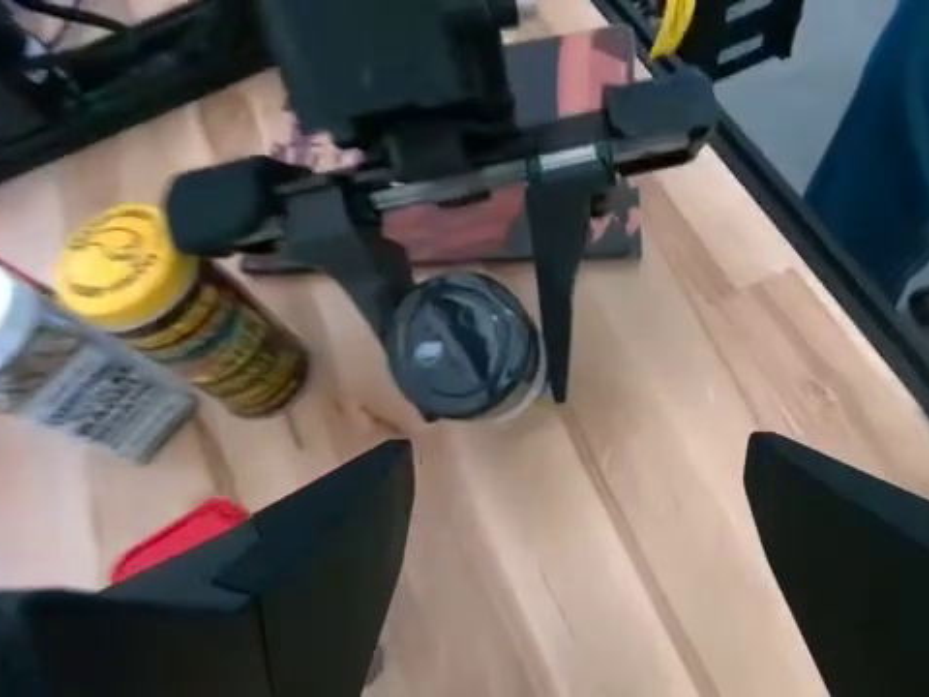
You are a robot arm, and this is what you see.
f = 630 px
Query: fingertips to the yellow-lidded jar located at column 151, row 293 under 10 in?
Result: Yes.
